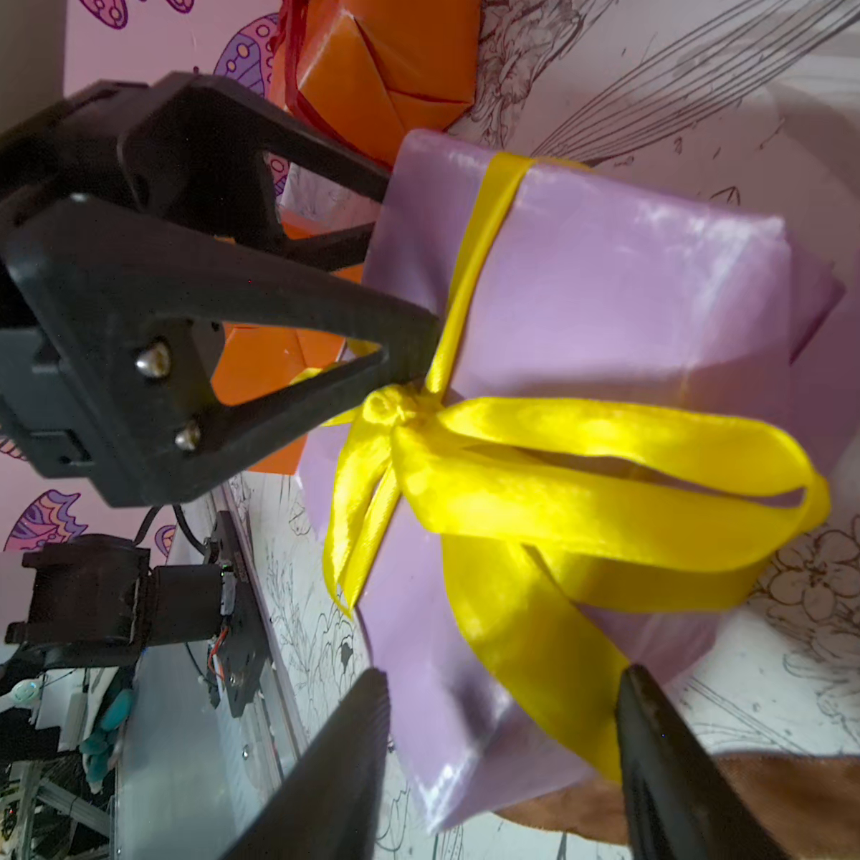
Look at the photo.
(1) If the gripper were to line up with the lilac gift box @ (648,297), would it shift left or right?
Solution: right
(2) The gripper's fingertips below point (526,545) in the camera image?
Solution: yes
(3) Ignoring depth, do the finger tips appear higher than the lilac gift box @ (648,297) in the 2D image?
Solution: no
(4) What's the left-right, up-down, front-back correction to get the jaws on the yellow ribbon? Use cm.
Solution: 0.8 to the right; 3.4 up; 0.3 forward
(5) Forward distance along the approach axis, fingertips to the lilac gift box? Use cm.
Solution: 2.3
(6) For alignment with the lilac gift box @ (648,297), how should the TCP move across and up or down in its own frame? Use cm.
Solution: 2.5 to the right; 6.8 up
